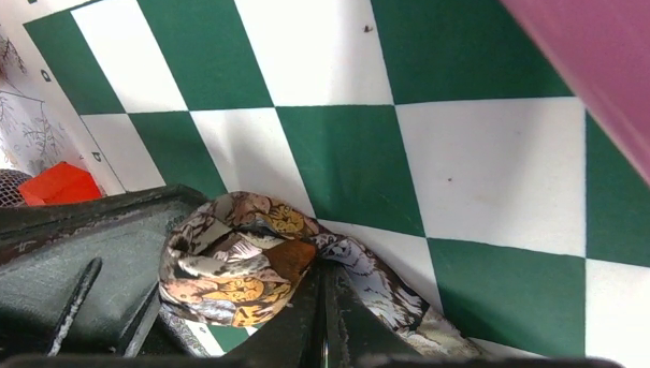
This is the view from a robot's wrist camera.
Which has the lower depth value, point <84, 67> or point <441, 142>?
point <441, 142>
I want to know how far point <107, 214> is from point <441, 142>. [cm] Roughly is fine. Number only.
10
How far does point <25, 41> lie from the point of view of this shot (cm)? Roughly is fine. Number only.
18
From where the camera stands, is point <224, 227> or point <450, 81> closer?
point <450, 81>
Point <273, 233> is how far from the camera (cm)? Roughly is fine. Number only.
13
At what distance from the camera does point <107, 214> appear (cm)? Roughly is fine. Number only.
14
